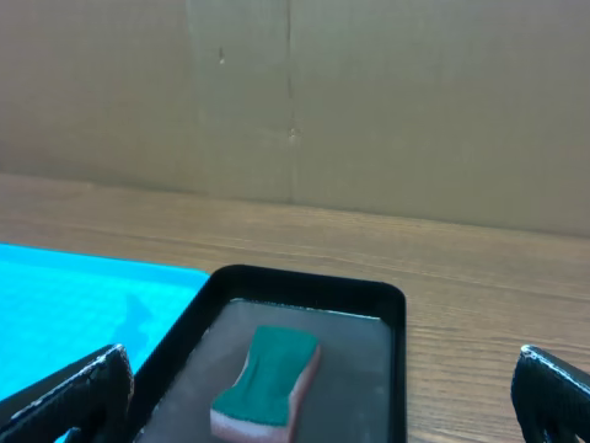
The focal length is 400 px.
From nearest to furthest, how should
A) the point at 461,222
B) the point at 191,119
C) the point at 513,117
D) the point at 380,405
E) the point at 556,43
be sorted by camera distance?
the point at 380,405, the point at 556,43, the point at 513,117, the point at 461,222, the point at 191,119

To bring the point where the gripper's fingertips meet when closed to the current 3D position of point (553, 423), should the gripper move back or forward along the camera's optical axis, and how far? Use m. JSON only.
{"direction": "back", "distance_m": 0.019}

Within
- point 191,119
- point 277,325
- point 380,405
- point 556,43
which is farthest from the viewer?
point 191,119

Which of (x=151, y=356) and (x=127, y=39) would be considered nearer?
(x=151, y=356)

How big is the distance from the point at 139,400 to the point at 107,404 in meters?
0.221

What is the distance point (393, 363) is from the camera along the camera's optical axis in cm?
33.1

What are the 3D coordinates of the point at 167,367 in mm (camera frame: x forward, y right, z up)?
(318, -99, -114)

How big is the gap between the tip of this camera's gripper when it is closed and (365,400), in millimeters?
237

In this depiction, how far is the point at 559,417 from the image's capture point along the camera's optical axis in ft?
0.240

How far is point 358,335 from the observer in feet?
1.210

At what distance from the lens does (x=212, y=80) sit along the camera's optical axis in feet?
1.972

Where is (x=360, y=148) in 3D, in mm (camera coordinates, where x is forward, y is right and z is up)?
(586, 98, 108)

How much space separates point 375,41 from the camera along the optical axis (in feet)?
1.687

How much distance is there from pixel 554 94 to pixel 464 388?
0.392 meters

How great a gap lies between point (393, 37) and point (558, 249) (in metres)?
0.361

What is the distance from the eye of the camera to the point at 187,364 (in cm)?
33.9

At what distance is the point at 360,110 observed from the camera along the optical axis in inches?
22.09

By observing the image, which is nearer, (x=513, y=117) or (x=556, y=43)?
(x=556, y=43)

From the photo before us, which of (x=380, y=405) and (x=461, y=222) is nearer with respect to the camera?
(x=380, y=405)

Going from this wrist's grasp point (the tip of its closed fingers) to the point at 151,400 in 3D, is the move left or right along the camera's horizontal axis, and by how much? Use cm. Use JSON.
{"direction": "left", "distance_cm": 10.9}

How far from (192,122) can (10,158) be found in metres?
0.434

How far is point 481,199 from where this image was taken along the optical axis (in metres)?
0.572

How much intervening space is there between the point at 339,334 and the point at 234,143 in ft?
1.241

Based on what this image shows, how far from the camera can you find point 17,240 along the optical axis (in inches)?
21.49

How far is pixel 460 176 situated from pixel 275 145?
0.280 meters

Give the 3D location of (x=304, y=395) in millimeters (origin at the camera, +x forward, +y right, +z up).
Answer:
(304, 7, -132)

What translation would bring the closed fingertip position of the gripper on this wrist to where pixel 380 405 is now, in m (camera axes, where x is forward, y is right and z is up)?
(0.203, 0.059, -0.104)
